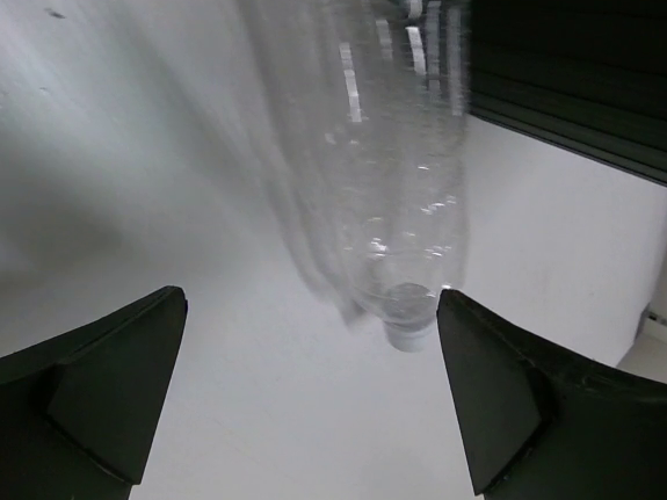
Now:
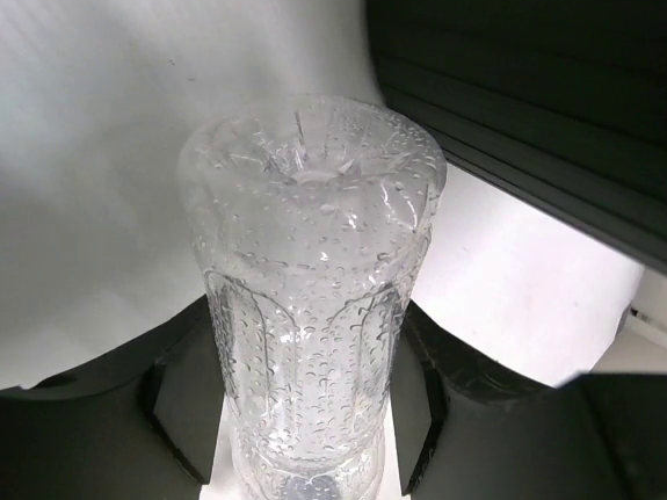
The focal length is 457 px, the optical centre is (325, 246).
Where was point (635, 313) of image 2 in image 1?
[654, 319]
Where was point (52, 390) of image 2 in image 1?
on the gripper
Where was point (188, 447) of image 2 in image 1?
on the gripper
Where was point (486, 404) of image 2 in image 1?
on the gripper
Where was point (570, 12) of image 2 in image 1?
out of view
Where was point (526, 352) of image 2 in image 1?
hidden
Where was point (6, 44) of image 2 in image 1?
out of view
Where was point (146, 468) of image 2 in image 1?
on the gripper
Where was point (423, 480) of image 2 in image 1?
on the gripper
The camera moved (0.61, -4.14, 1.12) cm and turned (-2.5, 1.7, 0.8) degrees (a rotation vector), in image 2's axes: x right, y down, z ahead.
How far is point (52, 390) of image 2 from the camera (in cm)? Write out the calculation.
Match in image 1: it moves with the camera, so can't triangulate
Estimated depth ~ 6.5 cm
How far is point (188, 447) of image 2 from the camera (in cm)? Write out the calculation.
Match in image 1: it moves with the camera, so can't triangulate
Estimated depth ~ 8.9 cm
